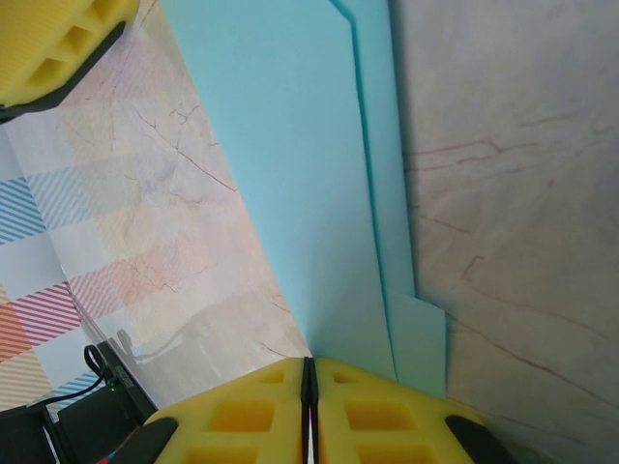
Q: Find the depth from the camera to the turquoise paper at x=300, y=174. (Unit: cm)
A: 7.2 centimetres from the camera.
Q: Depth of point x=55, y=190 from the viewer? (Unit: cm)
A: 34.0 centimetres from the camera.
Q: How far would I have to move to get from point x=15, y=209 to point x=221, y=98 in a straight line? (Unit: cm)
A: 61.6 centimetres or so.
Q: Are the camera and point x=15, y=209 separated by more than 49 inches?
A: No.
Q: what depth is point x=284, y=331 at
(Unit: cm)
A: 10.4 centimetres or so.
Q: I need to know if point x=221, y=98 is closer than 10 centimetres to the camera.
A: Yes.
